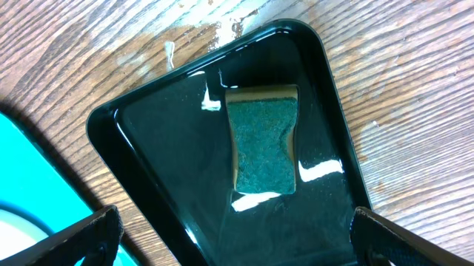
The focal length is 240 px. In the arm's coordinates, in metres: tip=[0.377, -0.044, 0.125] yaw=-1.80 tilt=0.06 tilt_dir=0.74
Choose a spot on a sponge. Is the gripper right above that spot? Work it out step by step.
Sponge: at (261, 144)
Going straight down, the gripper lands at: (241, 126)
Error right in the picture ≈ 0.016 m
Error up in the picture ≈ -0.016 m
Picture right, in the arm's axes = (cos(yaw), sin(yaw)) = (cos(-1.80), sin(-1.80)) = (-0.227, -0.974)
Picture up, in the arm's axes = (-sin(yaw), cos(yaw)) = (0.974, -0.227)
Move = error right × picture right + error up × picture up = 0.016 × (-0.227, -0.974) + (-0.016) × (0.974, -0.227) = (-0.019, -0.012) m
Goal = tip + move = (0.377, -0.044) + (-0.019, -0.012) = (0.358, -0.056) m
Length of the move = √((-0.019)² + (-0.012)²) = 0.022 m
Lined up (within 0.02 m)? 0.022 ≥ 0.02, so no
